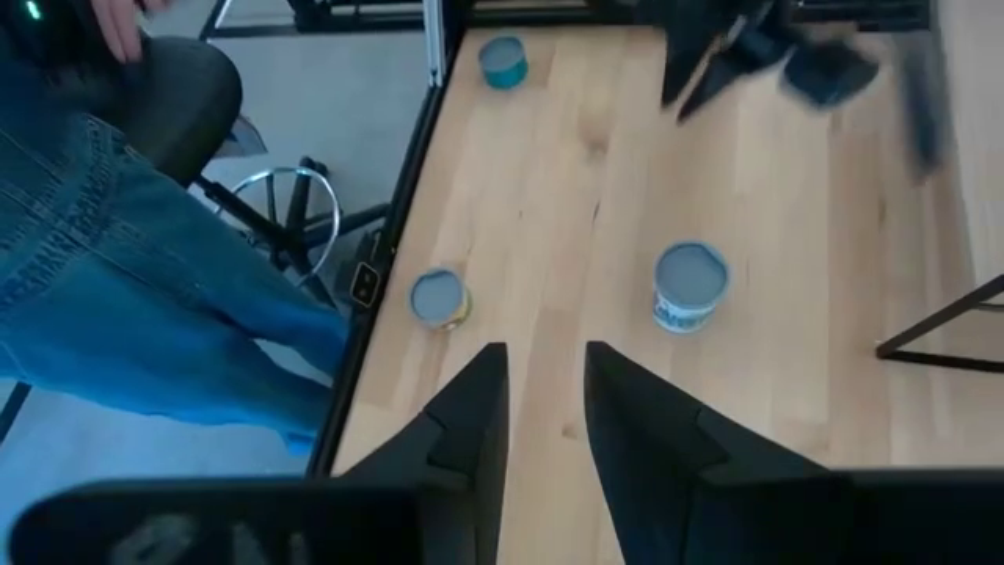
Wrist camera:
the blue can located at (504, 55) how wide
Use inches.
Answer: 2.3 inches
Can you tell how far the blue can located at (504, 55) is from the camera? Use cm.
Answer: 66.7 centimetres
